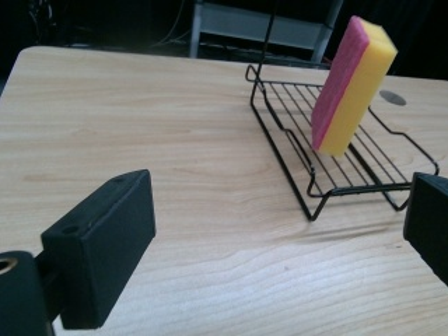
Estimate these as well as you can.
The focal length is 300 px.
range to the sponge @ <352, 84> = 0.24 m
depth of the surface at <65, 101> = 0.34 m
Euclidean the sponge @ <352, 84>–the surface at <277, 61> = 2.04 m
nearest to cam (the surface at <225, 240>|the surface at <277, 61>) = the surface at <225, 240>
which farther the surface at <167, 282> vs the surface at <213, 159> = the surface at <213, 159>
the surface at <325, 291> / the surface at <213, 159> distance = 0.16 m
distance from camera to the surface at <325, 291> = 0.22 m
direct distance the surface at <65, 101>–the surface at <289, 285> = 0.29 m
